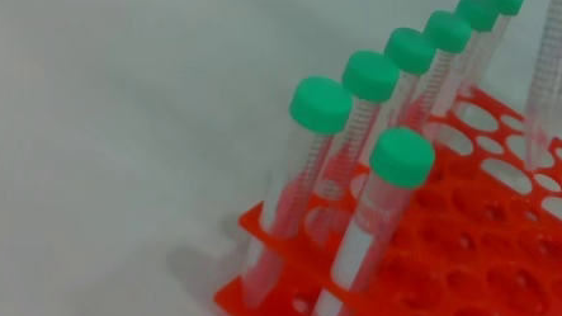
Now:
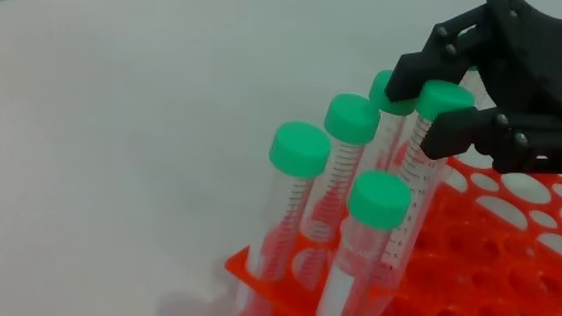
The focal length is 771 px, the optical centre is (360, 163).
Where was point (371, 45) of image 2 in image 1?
[388, 7]
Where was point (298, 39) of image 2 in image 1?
out of view
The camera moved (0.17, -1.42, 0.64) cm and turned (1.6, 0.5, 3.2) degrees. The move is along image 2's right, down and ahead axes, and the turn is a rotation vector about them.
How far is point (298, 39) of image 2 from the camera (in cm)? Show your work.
Match in image 1: out of view, so can't triangulate
Depth by eye ~ 59.5 cm
